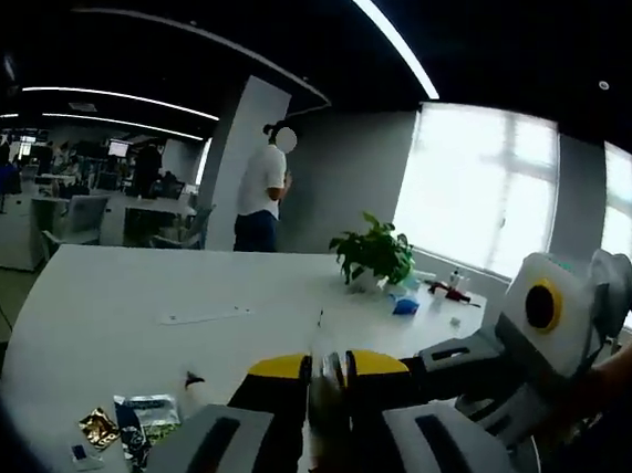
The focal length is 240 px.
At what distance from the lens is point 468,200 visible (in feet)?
6.719

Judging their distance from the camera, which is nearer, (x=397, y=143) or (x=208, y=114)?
(x=397, y=143)

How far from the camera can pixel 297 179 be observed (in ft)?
12.352

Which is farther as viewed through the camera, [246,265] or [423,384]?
[246,265]

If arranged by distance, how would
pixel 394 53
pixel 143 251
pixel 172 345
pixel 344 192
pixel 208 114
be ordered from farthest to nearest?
pixel 208 114 → pixel 344 192 → pixel 394 53 → pixel 143 251 → pixel 172 345

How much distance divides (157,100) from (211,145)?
8.118 ft

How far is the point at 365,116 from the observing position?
2.976 metres

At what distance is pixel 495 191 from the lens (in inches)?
72.49

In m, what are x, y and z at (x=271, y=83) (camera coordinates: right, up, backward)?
(-0.655, 2.174, -2.776)

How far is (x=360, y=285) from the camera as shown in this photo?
3.470 ft

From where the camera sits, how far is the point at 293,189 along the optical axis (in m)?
3.784

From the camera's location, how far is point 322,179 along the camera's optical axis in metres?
3.387

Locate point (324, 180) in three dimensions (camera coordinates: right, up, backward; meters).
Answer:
(0.124, 0.817, -3.360)

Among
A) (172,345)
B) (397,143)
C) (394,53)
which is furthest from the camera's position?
(397,143)

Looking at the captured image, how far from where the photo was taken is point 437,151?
2.306 metres

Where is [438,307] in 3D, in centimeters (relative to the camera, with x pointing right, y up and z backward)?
(63.5, -36.9, -105.6)

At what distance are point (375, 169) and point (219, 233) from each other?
217.6 centimetres

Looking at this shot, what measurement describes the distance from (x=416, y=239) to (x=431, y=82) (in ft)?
5.631

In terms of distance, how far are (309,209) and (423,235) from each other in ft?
5.727

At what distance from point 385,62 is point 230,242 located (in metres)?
3.055

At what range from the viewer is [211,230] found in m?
2.822

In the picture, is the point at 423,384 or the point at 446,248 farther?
the point at 446,248

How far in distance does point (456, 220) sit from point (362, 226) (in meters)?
1.159
